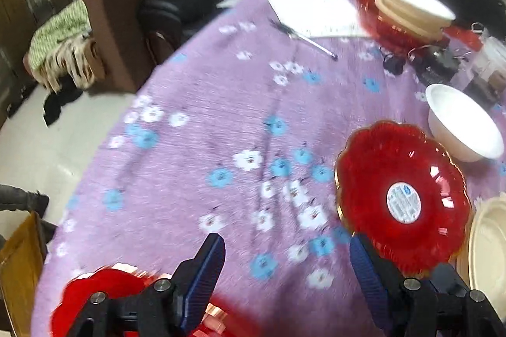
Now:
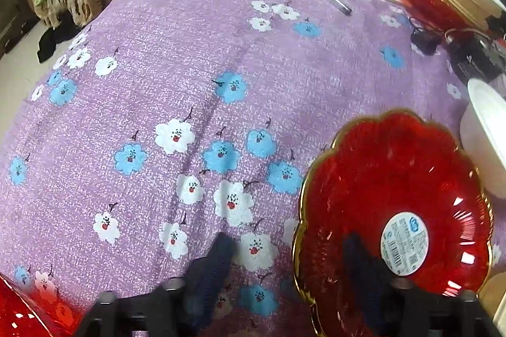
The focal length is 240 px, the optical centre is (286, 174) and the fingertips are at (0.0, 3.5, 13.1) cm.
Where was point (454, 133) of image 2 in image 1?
[423, 127]
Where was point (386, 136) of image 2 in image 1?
[376, 138]
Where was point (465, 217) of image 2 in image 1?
[442, 180]
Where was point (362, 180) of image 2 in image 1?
[367, 167]
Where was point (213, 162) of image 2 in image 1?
[277, 171]
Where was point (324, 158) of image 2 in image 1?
[342, 158]
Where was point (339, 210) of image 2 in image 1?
[357, 183]
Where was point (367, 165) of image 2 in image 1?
[368, 157]
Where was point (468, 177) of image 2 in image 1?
[436, 153]
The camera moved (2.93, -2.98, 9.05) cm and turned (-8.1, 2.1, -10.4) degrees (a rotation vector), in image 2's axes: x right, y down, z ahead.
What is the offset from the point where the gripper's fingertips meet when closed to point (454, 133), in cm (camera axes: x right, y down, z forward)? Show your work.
In image 1: (423, 127)
Lens distortion: too large to triangulate
Depth: about 17.9 cm
Right of the camera: about 15.5 cm
Down from the camera: about -3.8 cm
From the fingertips = (right, down, depth) - fingertips = (15.5, -3.8, 17.9) - (0.0, 3.5, 13.1) = (15.5, -7.3, 4.8) cm
Would closing now pinch that exact spot? no
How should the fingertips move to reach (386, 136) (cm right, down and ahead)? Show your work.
In image 1: (376, 138)
Lens distortion: small
With the camera's turn undone = (376, 138) rotated by (8.1, -2.1, 10.4) degrees = (377, 120)
Disparity in y = 120 - 136 = -16 px
Pixels from centre = 120 - 174 = -54 px
Depth = (focal length * move down - pixels from centre * move ahead) / disparity = (240 * (-2.98) - (-54) * 9.05) / (-16) = (-715.2 - (-488.7)) / (-16) = -226.5 / (-16) = 14.2 cm
Right of the camera: about 6.4 cm
Down from the camera: about -2.4 cm
From the fingertips = (right, down, depth) - fingertips = (6.4, -2.4, 14.2) - (0.0, 3.5, 13.1) = (6.4, -5.9, 1.1) cm
Would closing now pinch that exact spot? no
